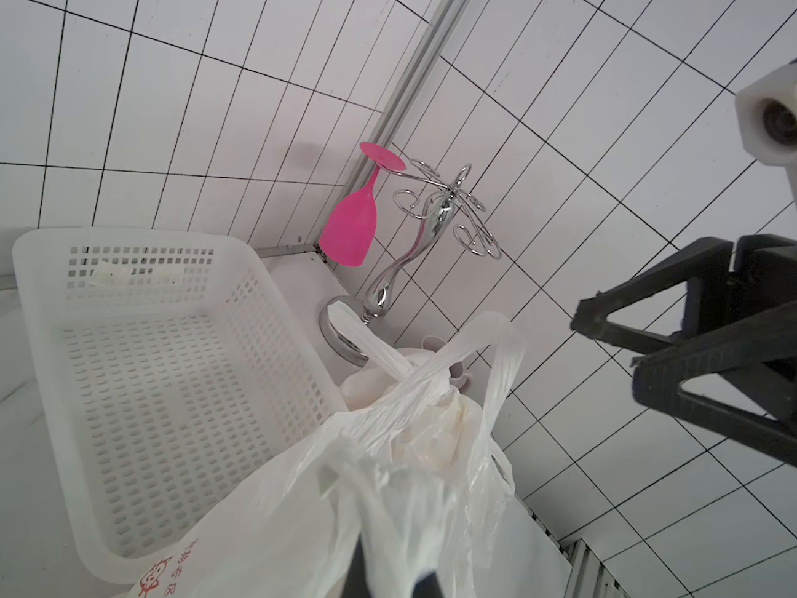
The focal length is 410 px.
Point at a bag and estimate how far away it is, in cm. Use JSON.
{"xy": [399, 475], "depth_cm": 8.6}
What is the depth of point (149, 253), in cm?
50.5
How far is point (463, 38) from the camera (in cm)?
70.2
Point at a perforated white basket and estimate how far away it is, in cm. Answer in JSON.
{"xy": [181, 375], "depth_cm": 51.1}
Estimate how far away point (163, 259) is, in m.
0.520
